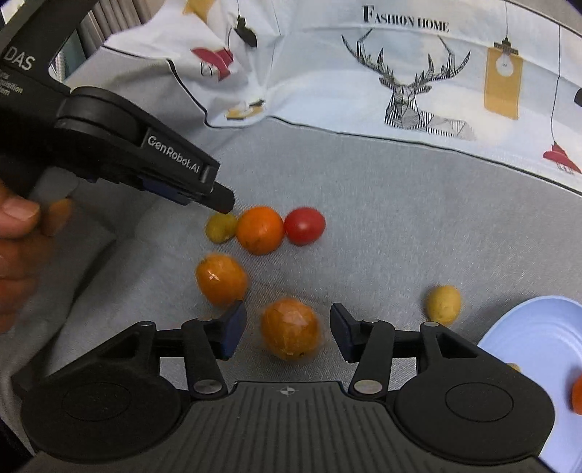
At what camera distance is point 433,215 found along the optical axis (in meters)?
0.218

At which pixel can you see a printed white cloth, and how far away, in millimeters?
[400, 73], 323 millimeters

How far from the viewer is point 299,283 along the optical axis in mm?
207

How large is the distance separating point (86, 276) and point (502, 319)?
1.255 ft

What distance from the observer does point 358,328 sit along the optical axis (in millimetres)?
98

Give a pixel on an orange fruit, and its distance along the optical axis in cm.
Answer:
(291, 327), 13.1 cm

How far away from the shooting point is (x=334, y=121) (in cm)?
31.1

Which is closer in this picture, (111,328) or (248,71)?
(111,328)

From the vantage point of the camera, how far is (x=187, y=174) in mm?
120

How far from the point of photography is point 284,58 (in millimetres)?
365

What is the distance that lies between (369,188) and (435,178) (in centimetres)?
7.3

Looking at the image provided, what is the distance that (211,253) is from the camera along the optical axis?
23.5cm

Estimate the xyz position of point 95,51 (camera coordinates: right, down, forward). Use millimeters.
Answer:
(-253, -251, 213)

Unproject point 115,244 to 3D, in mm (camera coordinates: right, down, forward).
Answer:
(-198, 0, 263)

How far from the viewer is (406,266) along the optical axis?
0.652 ft

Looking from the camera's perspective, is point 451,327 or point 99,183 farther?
point 99,183

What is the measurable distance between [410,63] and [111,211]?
1.460 ft

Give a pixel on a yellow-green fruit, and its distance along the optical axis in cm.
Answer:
[220,227], 22.2 cm

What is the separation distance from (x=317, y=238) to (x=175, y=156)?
13.3 centimetres

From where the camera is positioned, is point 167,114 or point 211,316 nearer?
point 211,316

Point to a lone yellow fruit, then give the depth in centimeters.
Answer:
(443, 303), 16.3 centimeters
